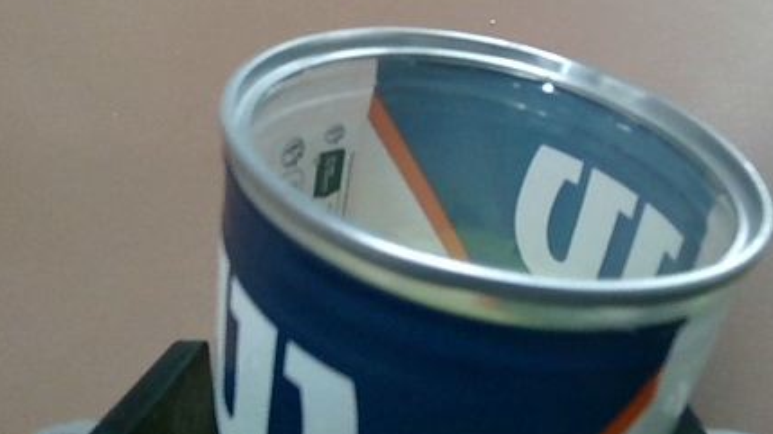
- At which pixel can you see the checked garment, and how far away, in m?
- I can't answer that: there isn't a checked garment in the photo.
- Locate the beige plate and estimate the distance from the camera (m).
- I can't spot any beige plate.
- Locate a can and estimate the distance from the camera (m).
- column 456, row 314, 0.092 meters
